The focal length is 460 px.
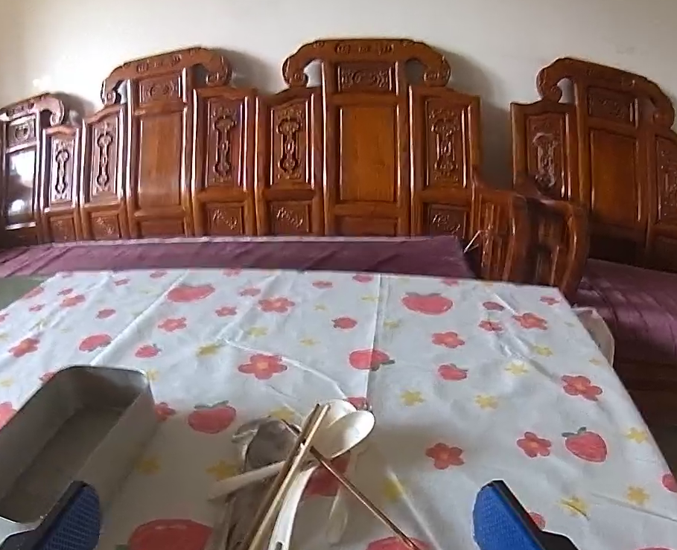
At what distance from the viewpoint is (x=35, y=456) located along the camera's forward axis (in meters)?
0.356

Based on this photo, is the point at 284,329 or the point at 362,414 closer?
the point at 362,414

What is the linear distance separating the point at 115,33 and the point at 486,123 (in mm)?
1365

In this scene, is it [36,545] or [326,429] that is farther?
[326,429]

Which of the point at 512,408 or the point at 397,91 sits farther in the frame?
the point at 397,91

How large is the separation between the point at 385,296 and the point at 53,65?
171.9cm

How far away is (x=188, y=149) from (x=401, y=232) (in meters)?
0.757

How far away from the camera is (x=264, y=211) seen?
4.791ft

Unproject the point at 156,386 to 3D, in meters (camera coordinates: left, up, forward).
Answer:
(0.207, -0.124, 0.484)

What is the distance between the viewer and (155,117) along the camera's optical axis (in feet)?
4.832

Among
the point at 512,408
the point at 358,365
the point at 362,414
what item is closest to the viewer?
the point at 362,414

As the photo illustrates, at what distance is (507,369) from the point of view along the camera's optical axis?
0.518 meters

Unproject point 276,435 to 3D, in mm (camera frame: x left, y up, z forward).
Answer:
(54, -141, 385)

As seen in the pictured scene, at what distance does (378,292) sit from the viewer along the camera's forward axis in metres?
0.733

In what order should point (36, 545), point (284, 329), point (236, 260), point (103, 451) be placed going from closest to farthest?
1. point (36, 545)
2. point (103, 451)
3. point (284, 329)
4. point (236, 260)

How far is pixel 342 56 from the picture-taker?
1.352 metres

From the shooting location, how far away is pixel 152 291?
753 millimetres

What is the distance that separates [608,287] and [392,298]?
66.4 centimetres

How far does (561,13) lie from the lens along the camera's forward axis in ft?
3.994

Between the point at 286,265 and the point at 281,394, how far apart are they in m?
0.719

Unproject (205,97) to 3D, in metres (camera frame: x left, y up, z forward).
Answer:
(0.429, 0.621, 1.438)

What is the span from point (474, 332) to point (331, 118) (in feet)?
3.252

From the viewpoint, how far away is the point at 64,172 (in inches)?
61.13
